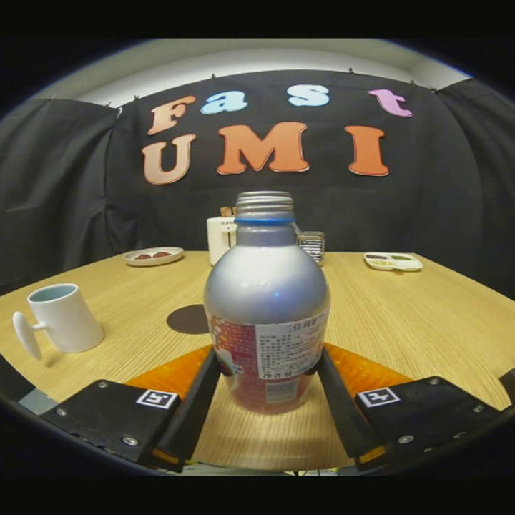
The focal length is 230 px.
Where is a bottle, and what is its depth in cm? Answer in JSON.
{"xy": [266, 315], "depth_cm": 9.7}
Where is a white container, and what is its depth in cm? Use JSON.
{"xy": [219, 239], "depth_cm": 66.7}
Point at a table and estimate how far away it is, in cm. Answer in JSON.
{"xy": [441, 322], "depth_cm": 26.1}
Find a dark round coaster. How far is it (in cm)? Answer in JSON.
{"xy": [187, 319], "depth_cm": 33.8}
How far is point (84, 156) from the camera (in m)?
0.82
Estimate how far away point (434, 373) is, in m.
0.16
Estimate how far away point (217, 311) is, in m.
0.11
